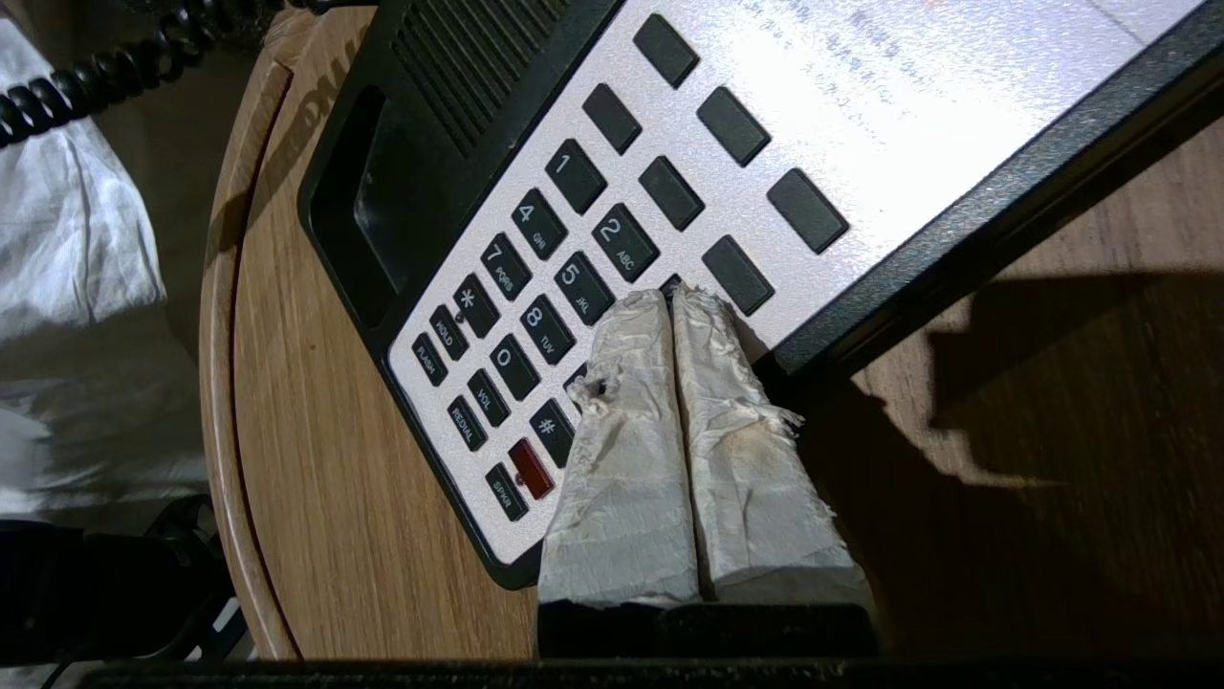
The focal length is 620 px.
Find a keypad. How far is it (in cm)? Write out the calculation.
Position in the image: (622, 240)
Edge pixels: (605, 217), (644, 269)
Size in pixels = √((644 - 605)² + (269 - 217)²) = 65 px
True size ≈ 1.6 cm
Depth = focal length × true size / size in pixels = 620 × 1.6 / 65 = 15.3 cm
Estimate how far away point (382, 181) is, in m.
0.200
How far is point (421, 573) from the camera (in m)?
0.236
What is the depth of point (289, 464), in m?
0.278
